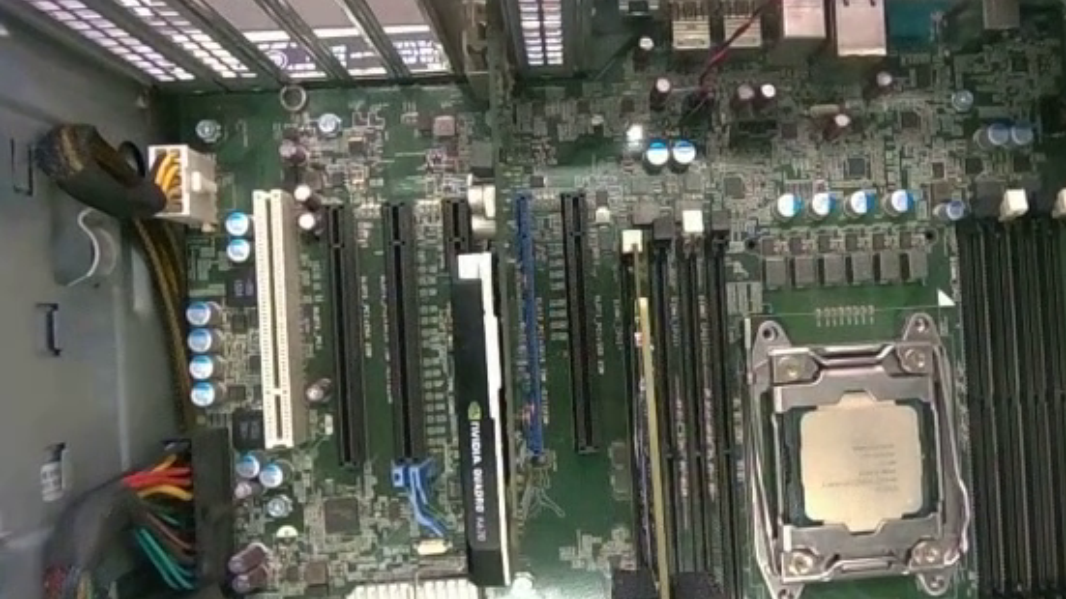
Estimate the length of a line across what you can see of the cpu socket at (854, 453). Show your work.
True size ~ 8.3 cm
Edge pixels: (844, 346), (867, 577)
Apparent size = sqrt((867 - 844)**2 + (577 - 346)**2) = 232 px
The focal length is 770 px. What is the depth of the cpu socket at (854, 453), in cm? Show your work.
Depth = focal length * true size / apparent size = 770 * 8.3 / 232 = 27.5 cm
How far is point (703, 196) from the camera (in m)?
0.275
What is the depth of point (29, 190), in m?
0.200
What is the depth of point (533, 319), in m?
0.268
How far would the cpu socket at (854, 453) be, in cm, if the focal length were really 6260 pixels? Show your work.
Depth = focal length * true size / apparent size = 6260 * 8.3 / 232 = 224.0 cm
